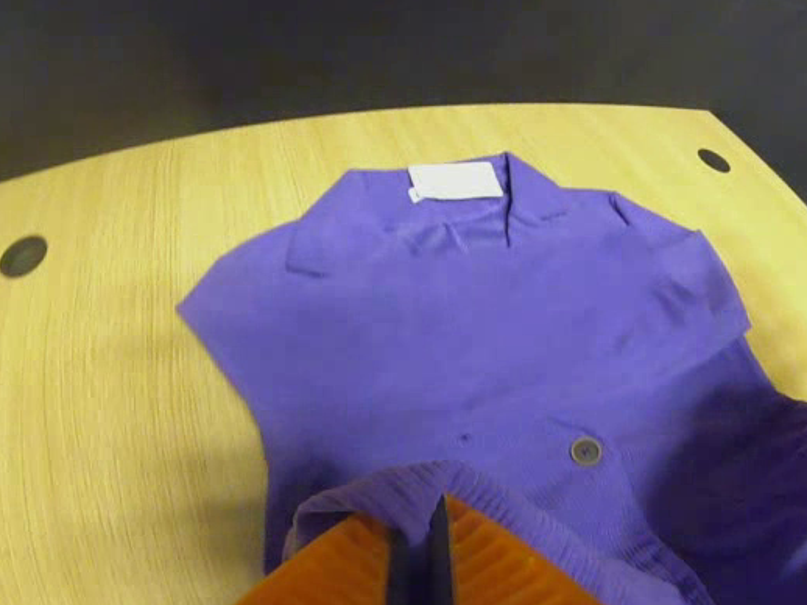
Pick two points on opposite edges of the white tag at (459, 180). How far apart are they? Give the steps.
Real size ≈ 9.7 cm
Edges: (409, 184), (501, 178)
Size in pixels = √((501 − 409)² + (184 − 178)²) = 92 px
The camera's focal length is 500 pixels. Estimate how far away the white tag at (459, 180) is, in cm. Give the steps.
Distance from the camera = focal length × real size ÷ size in pixels = 500 × 9.7 ÷ 92 = 52.7 cm
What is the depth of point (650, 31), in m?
0.457
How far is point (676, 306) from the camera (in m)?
0.455
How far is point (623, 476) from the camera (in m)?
0.339
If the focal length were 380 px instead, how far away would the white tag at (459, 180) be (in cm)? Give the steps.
Distance from the camera = focal length × real size ÷ size in pixels = 380 × 9.7 ÷ 92 = 40.1 cm
